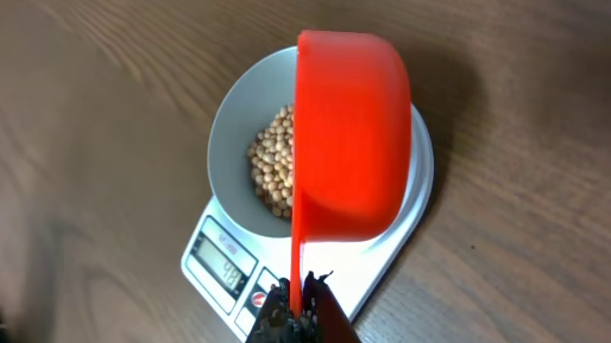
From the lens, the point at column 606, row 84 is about 23 centimetres away.
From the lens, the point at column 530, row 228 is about 23 centimetres away.
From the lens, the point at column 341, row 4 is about 34 centimetres away.
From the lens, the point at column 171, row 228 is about 38 centimetres away.
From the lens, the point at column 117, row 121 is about 46 centimetres away.
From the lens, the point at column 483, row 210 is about 25 centimetres away.
